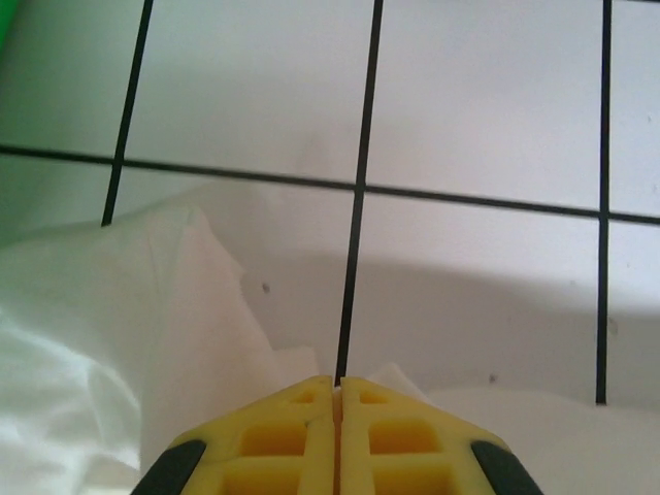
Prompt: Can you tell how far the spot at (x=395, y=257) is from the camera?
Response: 160 millimetres

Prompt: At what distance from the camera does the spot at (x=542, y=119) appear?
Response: 169 millimetres

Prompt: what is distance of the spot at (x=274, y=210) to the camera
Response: 163 millimetres

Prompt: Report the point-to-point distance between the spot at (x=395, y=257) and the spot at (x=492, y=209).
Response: 44 millimetres

